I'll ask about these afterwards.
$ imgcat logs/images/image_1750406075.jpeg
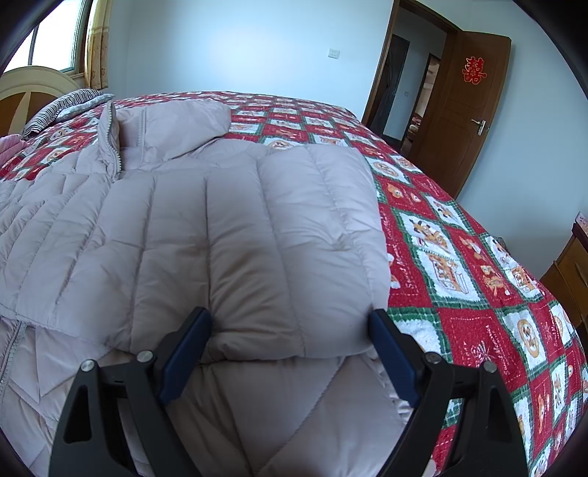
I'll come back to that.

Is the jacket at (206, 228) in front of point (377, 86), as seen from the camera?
yep
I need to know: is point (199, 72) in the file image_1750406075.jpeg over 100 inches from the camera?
nope
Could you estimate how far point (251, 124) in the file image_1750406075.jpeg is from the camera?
17.2 inches
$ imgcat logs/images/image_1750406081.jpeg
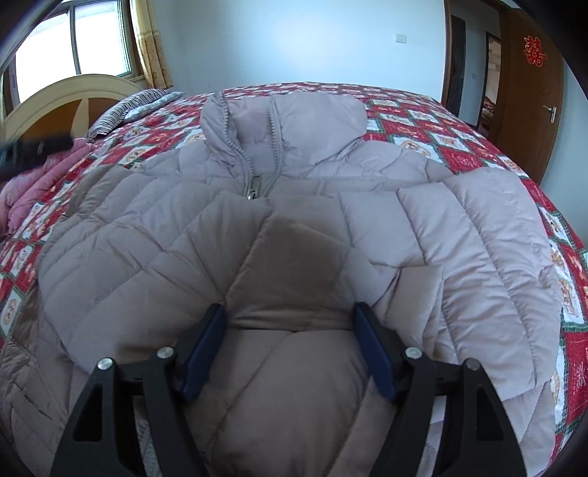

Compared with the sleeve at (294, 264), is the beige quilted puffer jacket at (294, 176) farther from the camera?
yep
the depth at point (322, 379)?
3.3 inches
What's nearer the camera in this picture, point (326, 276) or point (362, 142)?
point (326, 276)
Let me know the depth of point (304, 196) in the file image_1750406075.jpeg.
5.9 inches
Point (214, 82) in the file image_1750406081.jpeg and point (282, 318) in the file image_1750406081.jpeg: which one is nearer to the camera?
point (282, 318) in the file image_1750406081.jpeg
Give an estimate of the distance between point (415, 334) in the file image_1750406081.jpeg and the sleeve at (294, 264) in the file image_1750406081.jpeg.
2.7 inches
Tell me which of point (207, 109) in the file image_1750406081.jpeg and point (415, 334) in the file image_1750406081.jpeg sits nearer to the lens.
point (415, 334) in the file image_1750406081.jpeg
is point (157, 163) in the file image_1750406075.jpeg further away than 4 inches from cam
yep
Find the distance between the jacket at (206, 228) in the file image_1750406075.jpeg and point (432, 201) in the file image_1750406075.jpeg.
14.4 inches
